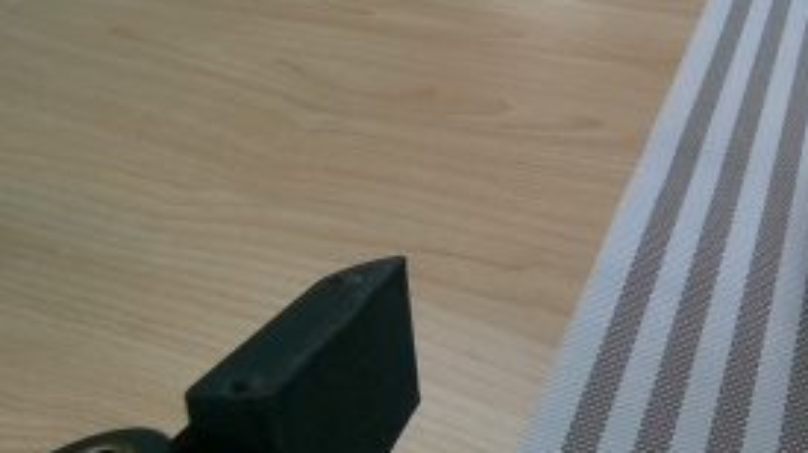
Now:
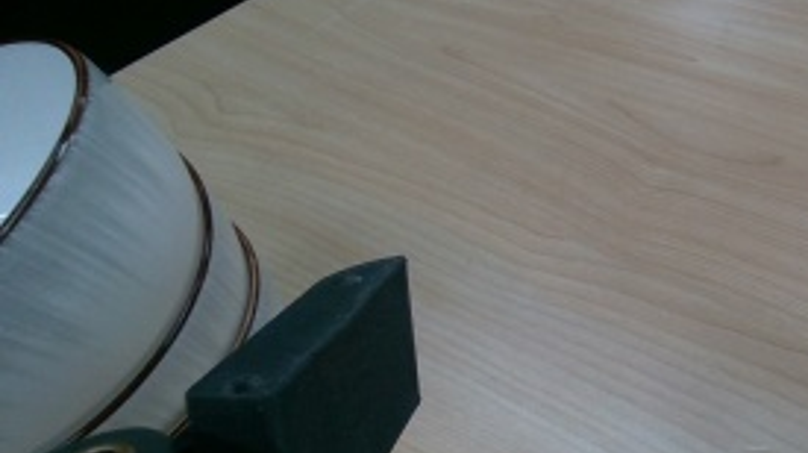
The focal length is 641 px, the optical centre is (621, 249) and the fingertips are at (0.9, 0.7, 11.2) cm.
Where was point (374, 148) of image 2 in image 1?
[22, 132]
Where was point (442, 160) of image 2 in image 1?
[95, 134]
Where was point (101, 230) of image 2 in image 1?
out of view
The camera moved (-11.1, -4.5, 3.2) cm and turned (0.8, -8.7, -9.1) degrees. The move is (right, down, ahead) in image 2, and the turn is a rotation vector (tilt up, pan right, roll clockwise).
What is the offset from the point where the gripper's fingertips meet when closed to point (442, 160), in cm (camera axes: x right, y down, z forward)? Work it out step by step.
Match in image 1: (95, 134)
Lens distortion: small
With the camera's turn undone = (95, 134) rotated by (-0.8, 8.7, 9.1) degrees = (262, 88)
Disparity in x = 262 − 442 = -180 px
Pixels from centre = 262 − 621 = -359 px
Depth = (focal length × move right − pixels from centre × move ahead) ÷ disparity = (641 × (-11.1) − (-359) × 3.2) ÷ (-180) = (-7115.1 − (-1148.8)) ÷ (-180) = -5966.3 ÷ (-180) = 33.1 cm
Right of the camera = (x − centre x) × depth ÷ focal length = (442 − 621) × 33.1 ÷ 641 = -9.2 cm
Down from the camera = (y − centre y) × depth ÷ focal length = (160 − 249) × 33.1 ÷ 641 = -4.6 cm
From the fingertips = (right, down, depth) − fingertips = (-9.2, -4.6, 33.1) − (0.9, 0.7, 11.2) = (-10.1, -5.3, 21.9) cm
Between the fingers? no
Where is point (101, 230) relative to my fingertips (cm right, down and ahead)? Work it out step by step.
Match in image 1: out of view, so can't triangulate
Estimated depth ≈ 13.1 cm
Right of the camera ≈ -10.8 cm
Down from the camera ≈ -0.4 cm
From the fingertips = (right, down, depth) − fingertips = (-10.8, -0.4, 13.1) − (0.9, 0.7, 11.2) = (-11.7, -1.1, 1.9) cm
Between the fingers? no
